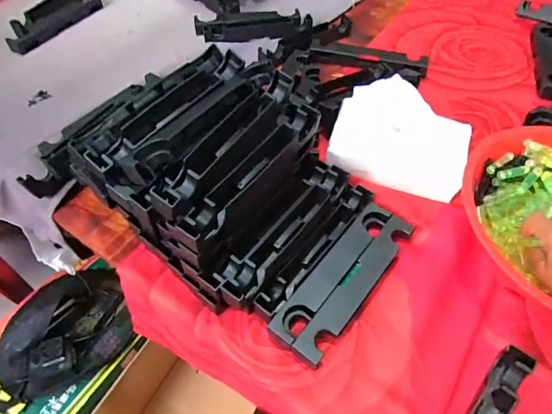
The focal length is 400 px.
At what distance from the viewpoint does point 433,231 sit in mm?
463

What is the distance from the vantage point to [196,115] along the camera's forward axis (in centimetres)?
38.6

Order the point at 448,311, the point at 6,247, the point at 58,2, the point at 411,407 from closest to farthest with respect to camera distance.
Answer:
the point at 411,407 < the point at 448,311 < the point at 58,2 < the point at 6,247

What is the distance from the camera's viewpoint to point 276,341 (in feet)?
1.290

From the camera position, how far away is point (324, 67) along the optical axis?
2.166ft

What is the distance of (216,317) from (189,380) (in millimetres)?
586

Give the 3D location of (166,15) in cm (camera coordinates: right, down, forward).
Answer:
(-21.4, -37.3, 77.2)

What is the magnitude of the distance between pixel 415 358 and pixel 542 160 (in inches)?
11.12

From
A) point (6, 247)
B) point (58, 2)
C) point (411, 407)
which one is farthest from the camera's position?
point (6, 247)

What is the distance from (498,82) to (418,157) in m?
0.303

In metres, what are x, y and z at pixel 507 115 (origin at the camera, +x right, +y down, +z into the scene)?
(0.353, -0.140, 0.604)

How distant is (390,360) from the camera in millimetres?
383

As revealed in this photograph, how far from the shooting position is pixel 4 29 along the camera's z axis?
0.700 m

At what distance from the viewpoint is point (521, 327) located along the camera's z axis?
402 millimetres

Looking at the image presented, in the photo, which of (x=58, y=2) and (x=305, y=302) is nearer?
(x=305, y=302)

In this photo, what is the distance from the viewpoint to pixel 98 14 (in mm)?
755

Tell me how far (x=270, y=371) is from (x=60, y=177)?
1.100ft

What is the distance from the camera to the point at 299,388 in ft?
1.218

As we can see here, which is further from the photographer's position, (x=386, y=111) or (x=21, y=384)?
(x=21, y=384)

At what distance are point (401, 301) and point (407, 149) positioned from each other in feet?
0.599

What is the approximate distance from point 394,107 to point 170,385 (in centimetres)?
76.4

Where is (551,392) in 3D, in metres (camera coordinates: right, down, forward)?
(0.260, 0.175, 0.373)

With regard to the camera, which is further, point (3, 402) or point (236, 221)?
point (3, 402)
